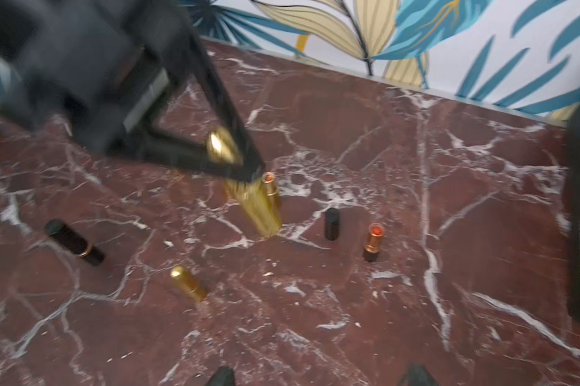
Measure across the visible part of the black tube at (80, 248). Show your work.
Physical size ≈ 7.9 cm
Endpoints: (48, 222), (100, 264)
Apparent size = √((100 - 48)² + (264 - 222)²) = 67 px
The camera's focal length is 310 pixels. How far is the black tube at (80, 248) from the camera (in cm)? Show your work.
Depth = focal length · physical size / apparent size = 310 · 7.9 / 67 = 36.6 cm
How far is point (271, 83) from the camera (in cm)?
58.9
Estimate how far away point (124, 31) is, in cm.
10.6
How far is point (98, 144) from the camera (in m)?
0.127
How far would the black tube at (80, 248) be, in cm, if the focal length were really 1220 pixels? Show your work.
Depth = focal length · physical size / apparent size = 1220 · 7.9 / 67 = 143.9 cm
